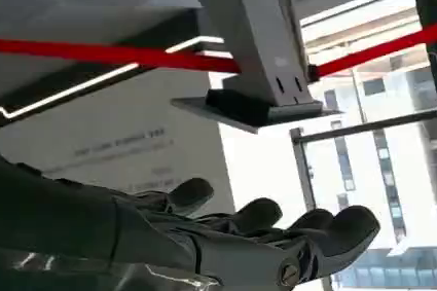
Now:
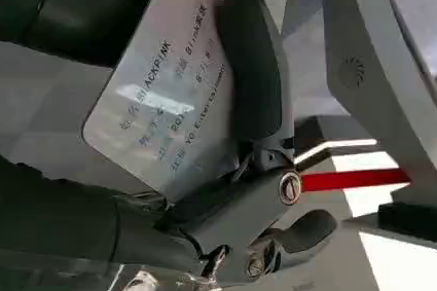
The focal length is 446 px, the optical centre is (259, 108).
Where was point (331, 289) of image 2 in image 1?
[186, 173]
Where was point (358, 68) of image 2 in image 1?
out of view
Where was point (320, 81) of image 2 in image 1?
out of view
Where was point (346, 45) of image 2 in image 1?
out of view
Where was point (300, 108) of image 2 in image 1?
out of view
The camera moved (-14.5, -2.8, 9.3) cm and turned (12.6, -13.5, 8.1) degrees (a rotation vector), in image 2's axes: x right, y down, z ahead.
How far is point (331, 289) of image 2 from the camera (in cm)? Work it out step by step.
Same point in image 1: (186, 173)
Lens distortion: small
Corrected for the turn = (186, 173) rotated by (-12.6, 13.5, -8.1) degrees = (308, 280)
Shift in x = 308 − 331 = -23 px
Pixels from centre = 308 − 259 = 49 px
Depth = (focal length × move right − pixels from centre × move ahead) / shift = (446 × (-14.5) − 49 × 9.3) / (-23) = (-6467 − 455.7) / (-23) = -6922.7 / (-23) = 301.0 cm
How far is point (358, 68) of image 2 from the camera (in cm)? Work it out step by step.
Same point in image 1: out of view, so can't triangulate
Depth by eye ≈ 129.0 cm
